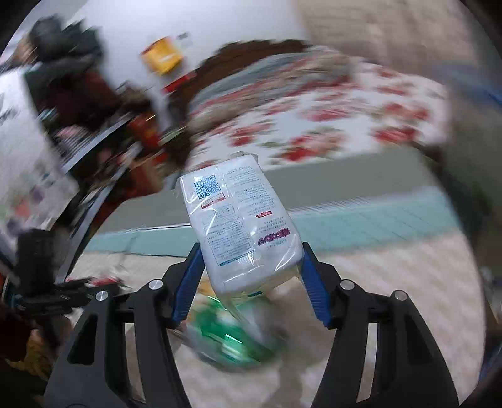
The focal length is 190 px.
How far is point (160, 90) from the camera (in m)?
1.812
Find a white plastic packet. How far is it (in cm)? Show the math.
Position in the image: (248, 237)
Edges: (199, 241), (287, 212)
Apparent span = √((287 − 199)² + (241 − 212)²) = 93 px
True span ≈ 5.4 cm
Distance = focal length × true span ÷ apparent span = 190 × 5.4 ÷ 93 = 11.0 cm
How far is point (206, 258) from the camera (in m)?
0.103
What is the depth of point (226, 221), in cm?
11.0
